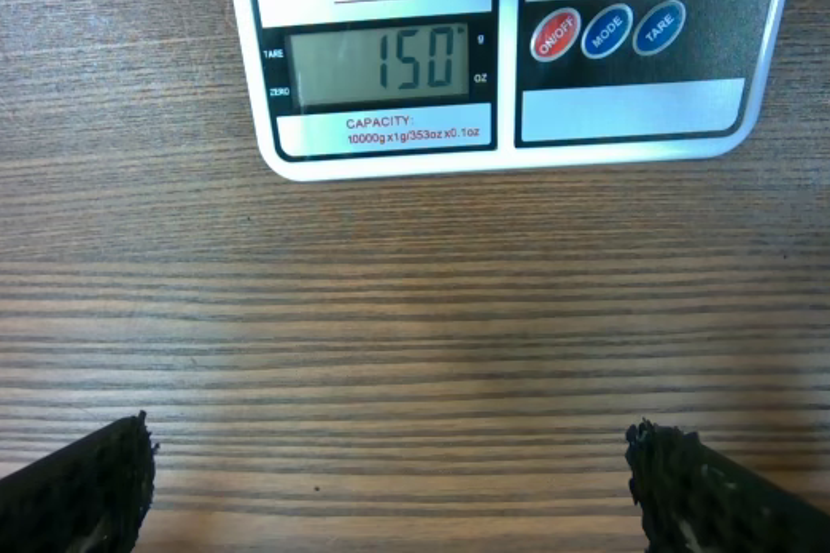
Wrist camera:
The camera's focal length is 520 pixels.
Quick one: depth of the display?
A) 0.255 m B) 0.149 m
B)
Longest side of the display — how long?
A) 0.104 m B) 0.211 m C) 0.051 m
C)
